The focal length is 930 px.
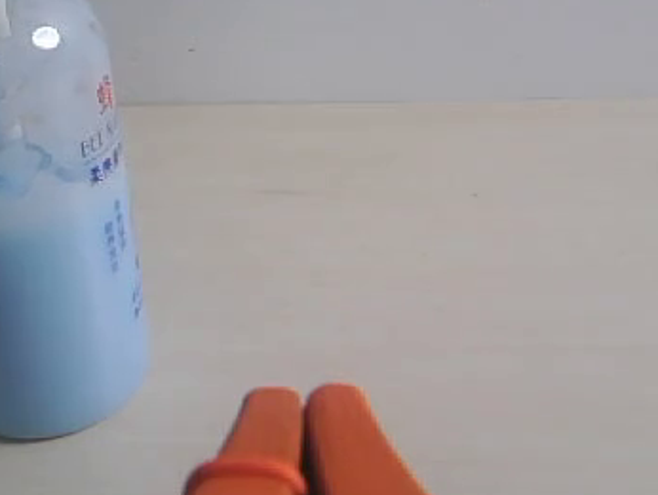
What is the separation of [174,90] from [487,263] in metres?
0.310

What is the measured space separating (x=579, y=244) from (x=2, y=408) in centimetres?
31.8

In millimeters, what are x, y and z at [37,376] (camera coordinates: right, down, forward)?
(-120, 53, 386)

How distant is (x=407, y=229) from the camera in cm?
55.1

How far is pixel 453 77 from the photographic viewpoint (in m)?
0.697

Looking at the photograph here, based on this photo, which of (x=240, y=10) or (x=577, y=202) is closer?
(x=577, y=202)

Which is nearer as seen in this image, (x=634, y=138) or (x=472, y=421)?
(x=472, y=421)

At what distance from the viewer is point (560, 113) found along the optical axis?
68.7 centimetres

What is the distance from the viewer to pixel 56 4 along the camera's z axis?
336 millimetres

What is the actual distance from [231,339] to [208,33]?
301 millimetres

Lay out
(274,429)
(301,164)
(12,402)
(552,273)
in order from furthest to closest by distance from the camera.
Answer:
(301,164) > (552,273) > (12,402) > (274,429)

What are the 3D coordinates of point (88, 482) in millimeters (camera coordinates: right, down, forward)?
(-98, 96, 386)

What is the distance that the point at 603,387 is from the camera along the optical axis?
0.432 meters

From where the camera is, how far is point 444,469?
39.1 cm

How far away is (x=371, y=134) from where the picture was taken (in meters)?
0.662

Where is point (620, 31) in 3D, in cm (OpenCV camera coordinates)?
(20.8, -15.4, 67.4)

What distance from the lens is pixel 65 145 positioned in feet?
1.130

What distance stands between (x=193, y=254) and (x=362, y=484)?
1.472 ft

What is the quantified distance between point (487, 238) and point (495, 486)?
18.8 centimetres

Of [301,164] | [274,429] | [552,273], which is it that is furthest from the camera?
[301,164]

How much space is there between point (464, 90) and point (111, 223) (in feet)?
1.283

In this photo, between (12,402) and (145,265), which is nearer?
(12,402)

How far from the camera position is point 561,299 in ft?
1.608
